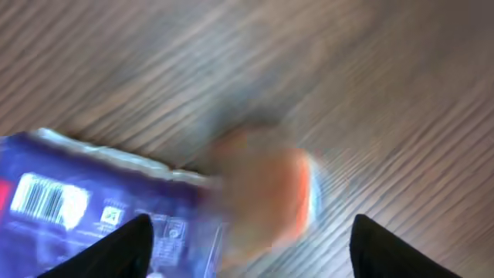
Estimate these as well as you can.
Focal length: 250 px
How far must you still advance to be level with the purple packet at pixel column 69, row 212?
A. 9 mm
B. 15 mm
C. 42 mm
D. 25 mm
D.
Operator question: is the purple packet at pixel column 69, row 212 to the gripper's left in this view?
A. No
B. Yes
B.
